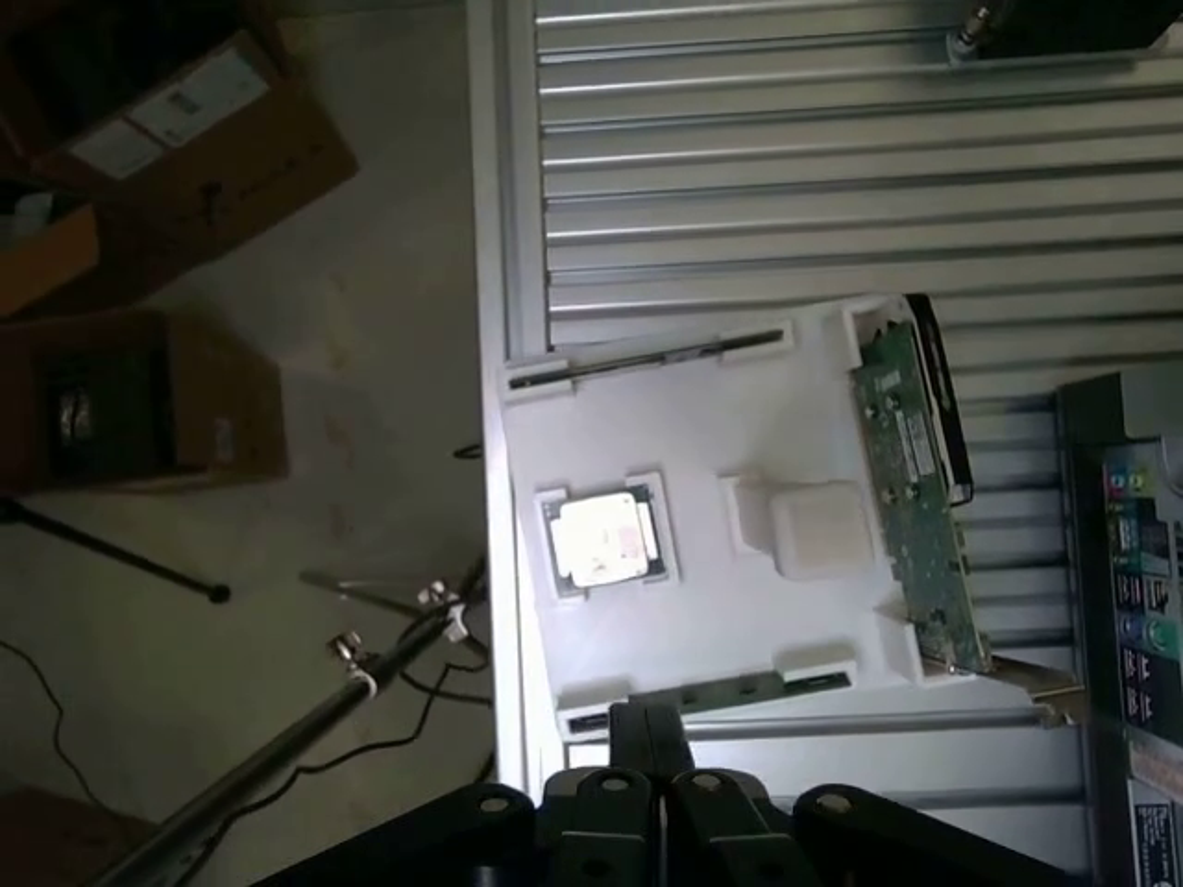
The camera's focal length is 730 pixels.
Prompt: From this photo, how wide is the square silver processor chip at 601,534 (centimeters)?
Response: I'd say 5.1 cm.

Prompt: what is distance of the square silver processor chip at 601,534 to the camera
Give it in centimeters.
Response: It's roughly 35.9 cm from the lens.

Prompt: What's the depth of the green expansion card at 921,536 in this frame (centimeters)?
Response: 31.6 cm, roughly.

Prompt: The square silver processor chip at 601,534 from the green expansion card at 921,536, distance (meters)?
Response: Around 0.145 m, point to point.

